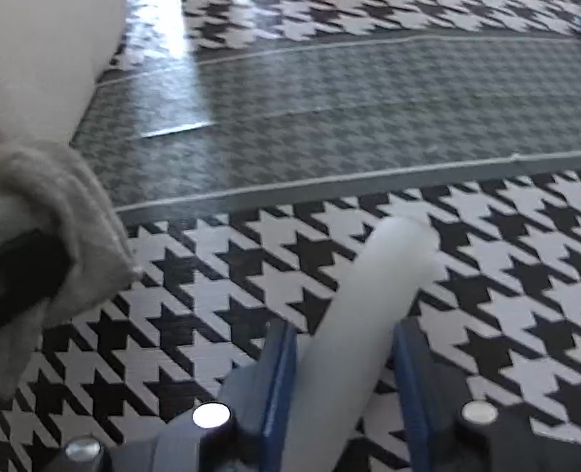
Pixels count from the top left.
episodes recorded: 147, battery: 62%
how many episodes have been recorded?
147 episodes
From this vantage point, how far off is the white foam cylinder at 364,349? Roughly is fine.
119 mm.
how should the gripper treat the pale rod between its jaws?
Close gently and evenly on both sides so it doesn't get squashed or slip out.
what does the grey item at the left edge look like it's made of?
It looks like soft fabric, similar to a cloth or towel.
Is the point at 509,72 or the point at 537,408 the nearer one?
The point at 537,408.
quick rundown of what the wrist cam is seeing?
Two dark gripper fingers are on either side of a whitish rod over a black and white houndstooth surface. A grey, cloth-like item with a dark part is at the left, with something pale behind it. A greyish, shiny strip with light edges crosses the surface further back.
